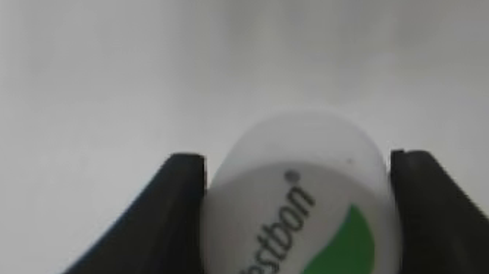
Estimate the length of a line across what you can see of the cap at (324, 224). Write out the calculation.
Actual size ~ 2.8 cm
Edge pixels: (201, 224), (398, 224)
Size in pixels = 398 - 201 = 197 px
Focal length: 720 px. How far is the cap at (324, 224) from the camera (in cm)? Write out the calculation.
Distance from the camera = focal length * actual size / size in pixels = 720 * 2.8 / 197 = 10.2 cm
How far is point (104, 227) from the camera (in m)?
0.16
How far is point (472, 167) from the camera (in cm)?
15.4
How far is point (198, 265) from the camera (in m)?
0.11
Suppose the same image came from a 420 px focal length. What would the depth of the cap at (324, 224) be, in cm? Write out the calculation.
Distance from the camera = focal length * actual size / size in pixels = 420 * 2.8 / 197 = 6.0 cm
